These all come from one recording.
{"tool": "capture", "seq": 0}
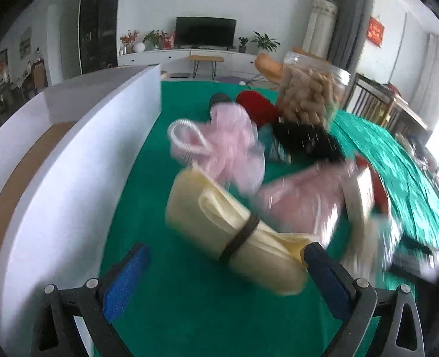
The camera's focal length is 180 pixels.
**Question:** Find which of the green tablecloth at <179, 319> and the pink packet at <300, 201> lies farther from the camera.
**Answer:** pink packet

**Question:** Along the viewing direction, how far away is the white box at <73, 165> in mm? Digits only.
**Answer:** 98

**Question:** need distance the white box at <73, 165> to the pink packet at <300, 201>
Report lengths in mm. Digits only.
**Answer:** 199

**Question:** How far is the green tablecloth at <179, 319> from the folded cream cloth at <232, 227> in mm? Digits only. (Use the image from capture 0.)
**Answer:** 83

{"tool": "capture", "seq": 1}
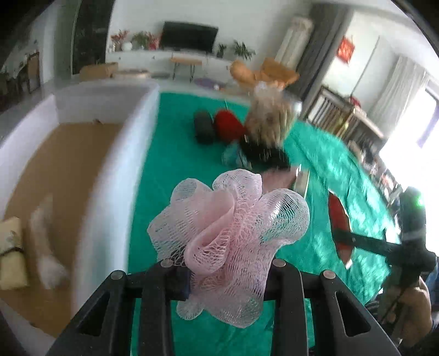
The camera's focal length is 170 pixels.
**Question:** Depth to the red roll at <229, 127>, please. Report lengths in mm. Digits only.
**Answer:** 336

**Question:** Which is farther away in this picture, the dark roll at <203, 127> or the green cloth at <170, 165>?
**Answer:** dark roll

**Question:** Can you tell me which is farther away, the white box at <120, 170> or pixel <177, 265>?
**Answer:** white box at <120, 170>

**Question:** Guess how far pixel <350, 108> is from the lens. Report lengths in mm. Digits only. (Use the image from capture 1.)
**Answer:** 1365

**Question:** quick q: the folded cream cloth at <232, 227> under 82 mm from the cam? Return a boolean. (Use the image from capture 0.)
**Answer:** false

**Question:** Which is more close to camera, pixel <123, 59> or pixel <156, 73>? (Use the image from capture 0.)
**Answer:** pixel <156, 73>

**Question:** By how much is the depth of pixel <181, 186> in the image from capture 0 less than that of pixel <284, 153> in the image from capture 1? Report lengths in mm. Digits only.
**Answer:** 212

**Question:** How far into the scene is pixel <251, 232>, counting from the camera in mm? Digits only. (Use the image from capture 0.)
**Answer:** 104

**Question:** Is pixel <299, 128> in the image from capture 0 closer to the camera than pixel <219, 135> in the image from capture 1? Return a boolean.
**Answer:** true

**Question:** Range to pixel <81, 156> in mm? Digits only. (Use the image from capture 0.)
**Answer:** 107

